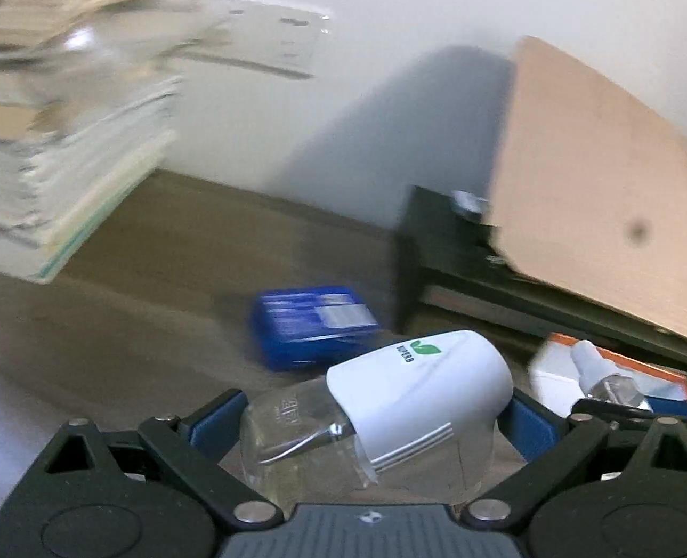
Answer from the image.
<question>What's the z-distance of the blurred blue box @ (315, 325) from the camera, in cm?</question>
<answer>The blurred blue box @ (315, 325) sits about 29.2 centimetres away.</answer>
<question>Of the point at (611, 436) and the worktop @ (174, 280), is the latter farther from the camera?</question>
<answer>yes</answer>
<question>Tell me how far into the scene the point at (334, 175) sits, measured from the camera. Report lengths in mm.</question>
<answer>The point at (334, 175) sits about 512 millimetres away.</answer>
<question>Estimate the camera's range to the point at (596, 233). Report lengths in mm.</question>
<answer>Roughly 358 millimetres from the viewpoint.</answer>
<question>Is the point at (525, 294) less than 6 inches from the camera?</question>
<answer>no</answer>
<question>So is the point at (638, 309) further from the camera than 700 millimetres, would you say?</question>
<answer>no</answer>
